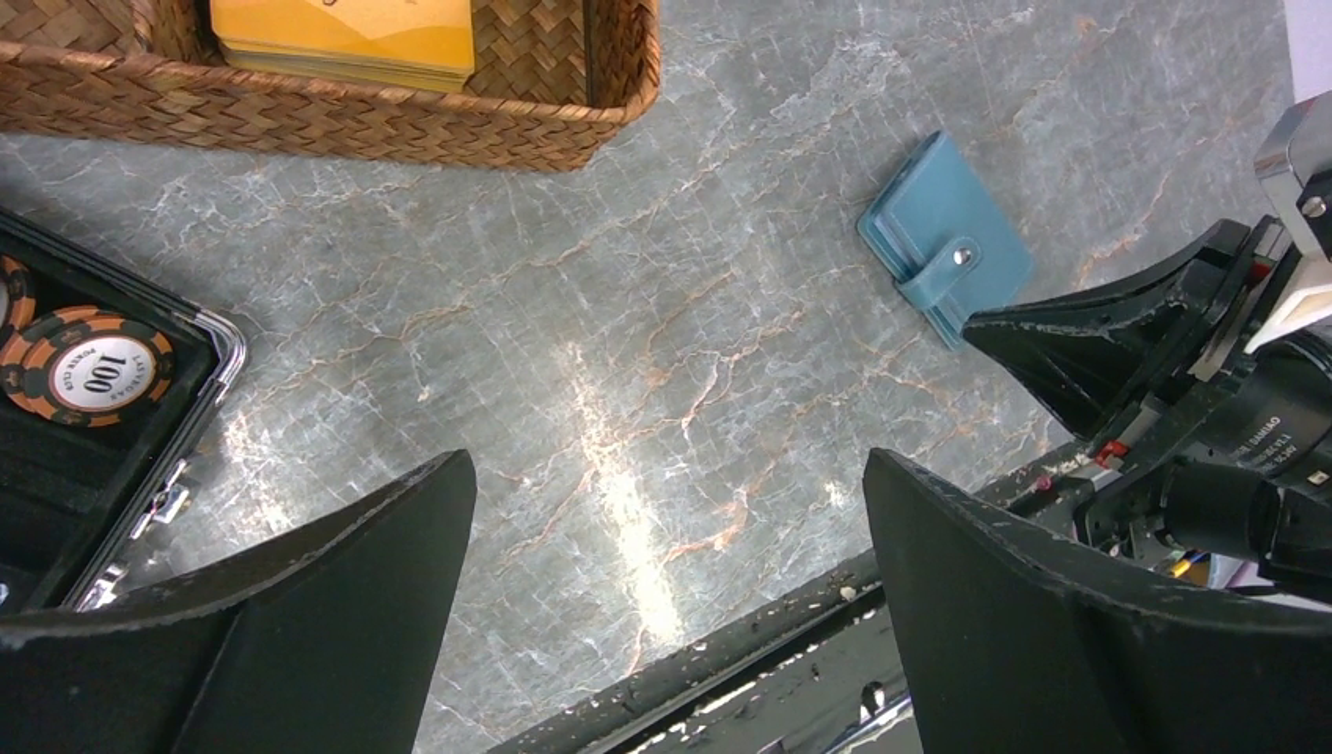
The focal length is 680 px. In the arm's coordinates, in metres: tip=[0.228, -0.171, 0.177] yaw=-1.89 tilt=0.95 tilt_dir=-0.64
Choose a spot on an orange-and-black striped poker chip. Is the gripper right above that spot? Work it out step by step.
Orange-and-black striped poker chip: pixel (109, 369)
Where the gripper would land: (518, 423)
Error right in the image ≈ -0.138 m
Error up in the image ≈ 0.022 m
Image right, in the arm's axes = (cos(yaw), sin(yaw)) = (cos(-1.89), sin(-1.89)) = (-0.314, -0.949)
Image up, in the arm's axes = (-sin(yaw), cos(yaw)) = (0.949, -0.314)
Move = error right × image right + error up × image up = -0.138 × (-0.314, -0.949) + 0.022 × (0.949, -0.314) = (0.064, 0.124) m
Target = tip + move = (0.228, -0.171) + (0.064, 0.124) = (0.292, -0.047) m
Distance to move = √(0.064² + 0.124²) = 0.140 m
Lined up (within 0.02 m)? 0.140 ≥ 0.02, so no
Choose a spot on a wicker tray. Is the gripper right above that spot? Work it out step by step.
Wicker tray: pixel (314, 128)
Where the gripper would land: (518, 423)
Error right in the image ≈ -0.078 m
Error up in the image ≈ 0.104 m
Image right, in the arm's axes = (cos(yaw), sin(yaw)) = (cos(-1.89), sin(-1.89)) = (-0.314, -0.949)
Image up, in the arm's axes = (-sin(yaw), cos(yaw)) = (0.949, -0.314)
Move = error right × image right + error up × image up = -0.078 × (-0.314, -0.949) + 0.104 × (0.949, -0.314) = (0.123, 0.041) m
Target = tip + move = (0.228, -0.171) + (0.123, 0.041) = (0.351, -0.130) m
Distance to move = √(0.123² + 0.041²) = 0.130 m
Lined up (within 0.02 m)? 0.130 ≥ 0.02, so no
